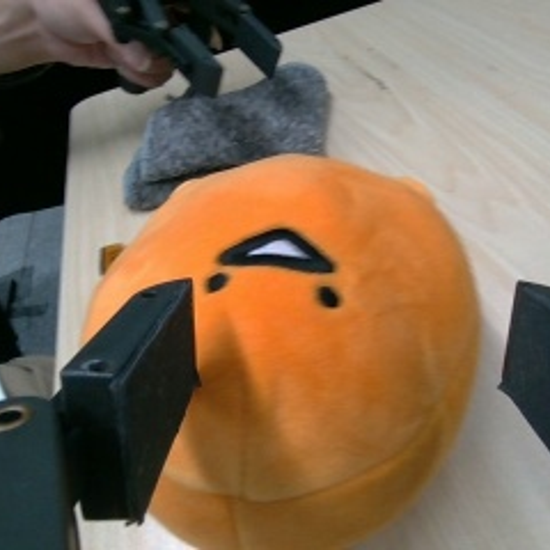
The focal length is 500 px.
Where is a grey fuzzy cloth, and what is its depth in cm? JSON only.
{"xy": [209, 134], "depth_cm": 32.5}
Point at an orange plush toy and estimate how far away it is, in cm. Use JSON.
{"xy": [315, 246], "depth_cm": 12.6}
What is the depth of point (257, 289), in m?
0.12
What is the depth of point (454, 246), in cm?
15.5
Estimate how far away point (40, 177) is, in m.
1.27
